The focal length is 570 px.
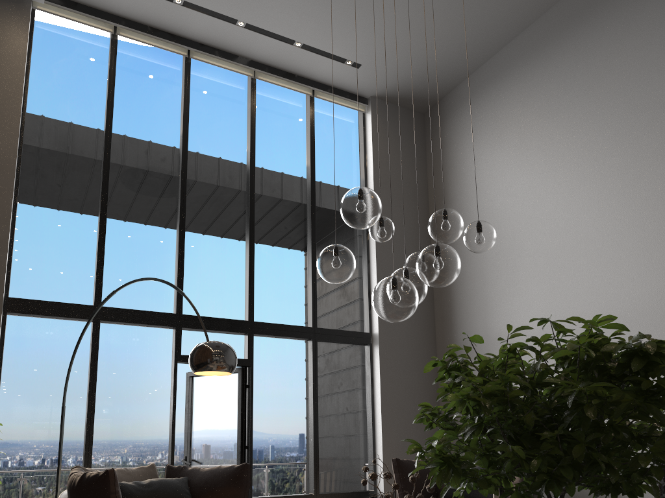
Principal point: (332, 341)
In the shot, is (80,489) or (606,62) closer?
(80,489)

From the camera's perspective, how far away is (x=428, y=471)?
6151mm

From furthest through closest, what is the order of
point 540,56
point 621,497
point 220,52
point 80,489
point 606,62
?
point 220,52
point 540,56
point 606,62
point 621,497
point 80,489

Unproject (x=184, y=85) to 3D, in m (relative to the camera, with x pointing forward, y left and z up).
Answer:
(6.92, 1.80, 3.12)

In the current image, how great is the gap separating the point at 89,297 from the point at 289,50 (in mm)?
3966

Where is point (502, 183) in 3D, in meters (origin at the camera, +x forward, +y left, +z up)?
(7.03, -2.10, 1.95)

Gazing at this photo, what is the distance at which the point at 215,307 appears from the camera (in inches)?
265

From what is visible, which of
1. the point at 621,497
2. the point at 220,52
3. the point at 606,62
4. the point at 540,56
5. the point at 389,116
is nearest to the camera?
the point at 621,497

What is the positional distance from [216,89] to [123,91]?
117 cm

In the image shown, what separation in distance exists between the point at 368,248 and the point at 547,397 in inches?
290

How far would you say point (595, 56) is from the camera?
5.98 metres

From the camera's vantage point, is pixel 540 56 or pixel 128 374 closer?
pixel 128 374

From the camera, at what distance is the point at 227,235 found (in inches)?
274

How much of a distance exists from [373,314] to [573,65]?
3657mm

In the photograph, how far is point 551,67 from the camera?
256 inches

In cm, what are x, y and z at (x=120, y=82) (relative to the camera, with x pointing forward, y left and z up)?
(665, 248, 304)

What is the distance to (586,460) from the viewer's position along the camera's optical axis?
50 centimetres

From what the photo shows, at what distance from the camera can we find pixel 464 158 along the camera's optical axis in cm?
769

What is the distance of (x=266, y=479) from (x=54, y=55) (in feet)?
17.6

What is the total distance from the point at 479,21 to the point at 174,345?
17.1 feet

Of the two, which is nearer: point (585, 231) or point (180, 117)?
point (585, 231)

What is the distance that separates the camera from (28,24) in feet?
19.6

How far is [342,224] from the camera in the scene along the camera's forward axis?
7.83m
